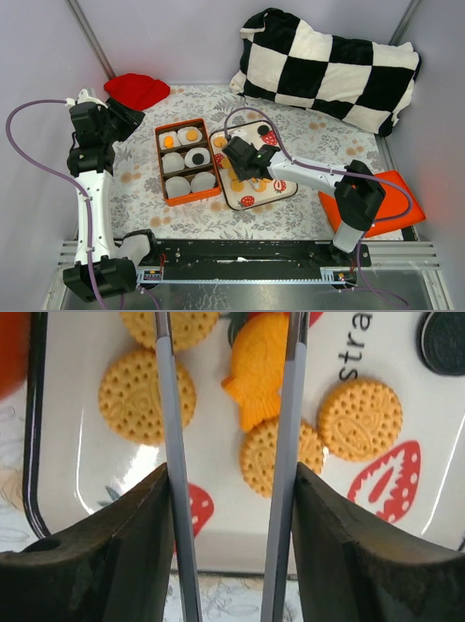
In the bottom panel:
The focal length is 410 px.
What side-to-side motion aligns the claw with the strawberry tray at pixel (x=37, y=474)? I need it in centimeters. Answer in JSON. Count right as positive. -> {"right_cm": -9.9}
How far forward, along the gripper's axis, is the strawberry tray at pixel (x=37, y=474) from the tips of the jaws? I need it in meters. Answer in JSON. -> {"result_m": 0.027}
